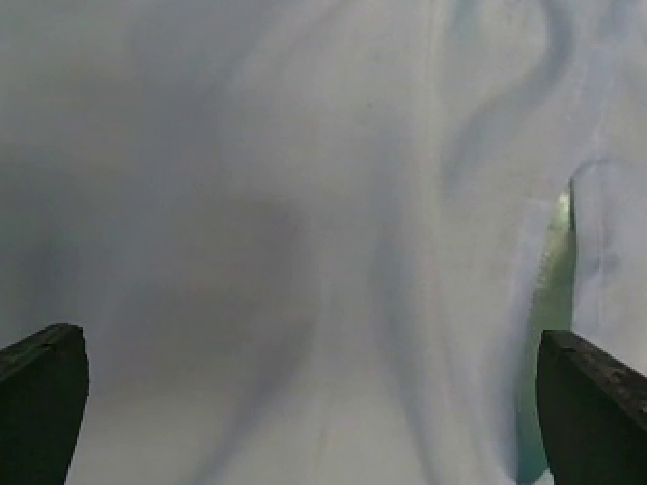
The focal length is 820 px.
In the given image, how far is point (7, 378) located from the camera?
11.7 cm

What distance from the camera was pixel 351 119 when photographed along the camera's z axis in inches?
9.46

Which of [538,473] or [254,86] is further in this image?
[538,473]

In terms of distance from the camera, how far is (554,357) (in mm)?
136

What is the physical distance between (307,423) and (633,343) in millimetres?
122

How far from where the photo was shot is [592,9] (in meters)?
0.246

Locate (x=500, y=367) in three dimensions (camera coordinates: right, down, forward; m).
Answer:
(0.062, 0.044, 0.284)

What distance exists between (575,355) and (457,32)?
0.140 meters

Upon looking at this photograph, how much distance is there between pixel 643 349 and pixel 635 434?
0.214 meters

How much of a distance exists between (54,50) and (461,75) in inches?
4.56

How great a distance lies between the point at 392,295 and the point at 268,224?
0.048 m

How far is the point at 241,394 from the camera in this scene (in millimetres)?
264

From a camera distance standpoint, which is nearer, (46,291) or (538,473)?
(46,291)

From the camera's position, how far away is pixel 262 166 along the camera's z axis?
23.9 centimetres

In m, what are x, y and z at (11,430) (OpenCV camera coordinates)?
(-0.045, 0.027, 0.117)

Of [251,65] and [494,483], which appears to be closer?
[251,65]

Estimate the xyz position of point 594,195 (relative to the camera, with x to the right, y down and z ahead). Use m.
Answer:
(0.090, -0.016, 0.270)

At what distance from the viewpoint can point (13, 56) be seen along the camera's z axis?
0.216 metres

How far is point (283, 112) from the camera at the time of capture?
0.235m

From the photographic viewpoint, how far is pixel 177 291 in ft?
0.810
